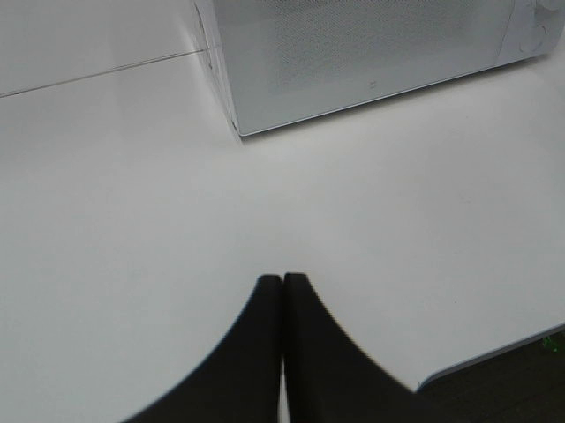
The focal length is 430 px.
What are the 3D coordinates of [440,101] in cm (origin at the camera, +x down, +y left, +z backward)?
(-11.3, -20.0, -54.7)

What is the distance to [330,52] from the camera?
1.519 ft

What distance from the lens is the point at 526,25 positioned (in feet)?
1.743

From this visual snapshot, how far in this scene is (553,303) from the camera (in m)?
0.365

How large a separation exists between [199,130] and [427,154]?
0.276m

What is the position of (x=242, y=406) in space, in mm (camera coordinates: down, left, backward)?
(30, 5, -61)

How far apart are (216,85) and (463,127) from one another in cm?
30.7

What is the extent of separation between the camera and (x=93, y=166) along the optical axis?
20.64 inches

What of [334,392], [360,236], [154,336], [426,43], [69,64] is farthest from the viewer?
[69,64]

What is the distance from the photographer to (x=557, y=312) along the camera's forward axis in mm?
360

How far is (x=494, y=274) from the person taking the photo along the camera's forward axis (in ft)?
1.265

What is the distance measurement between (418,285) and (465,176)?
0.146 m

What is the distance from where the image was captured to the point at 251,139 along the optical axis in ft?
1.740

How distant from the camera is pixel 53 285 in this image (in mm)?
417

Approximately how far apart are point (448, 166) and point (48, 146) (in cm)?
48.4

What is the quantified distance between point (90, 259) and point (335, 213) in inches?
9.75

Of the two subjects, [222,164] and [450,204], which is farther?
[222,164]

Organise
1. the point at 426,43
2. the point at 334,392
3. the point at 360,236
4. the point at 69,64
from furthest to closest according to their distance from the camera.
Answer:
1. the point at 69,64
2. the point at 426,43
3. the point at 360,236
4. the point at 334,392

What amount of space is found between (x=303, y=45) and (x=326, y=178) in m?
0.141

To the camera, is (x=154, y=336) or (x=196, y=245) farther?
(x=196, y=245)

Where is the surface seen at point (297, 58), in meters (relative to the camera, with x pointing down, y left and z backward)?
(-0.139, -0.018, -0.453)

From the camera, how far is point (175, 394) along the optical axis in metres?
0.066

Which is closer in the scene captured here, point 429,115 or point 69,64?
point 429,115
